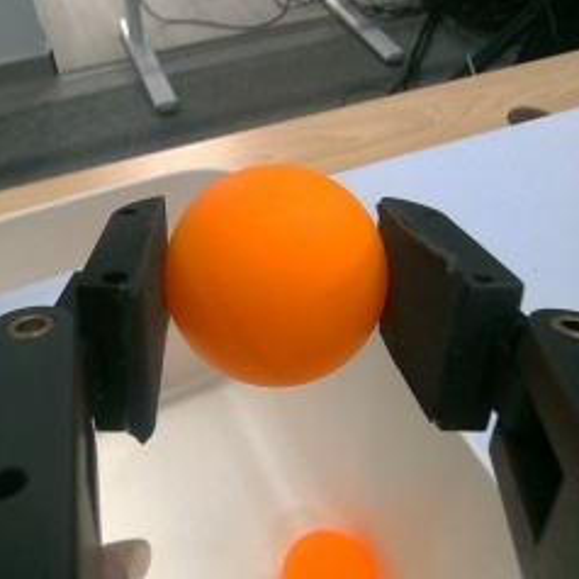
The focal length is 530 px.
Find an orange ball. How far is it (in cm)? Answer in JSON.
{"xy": [327, 555], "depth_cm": 23.7}
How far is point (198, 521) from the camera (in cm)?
26.7
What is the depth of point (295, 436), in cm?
27.8
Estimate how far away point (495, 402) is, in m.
0.09
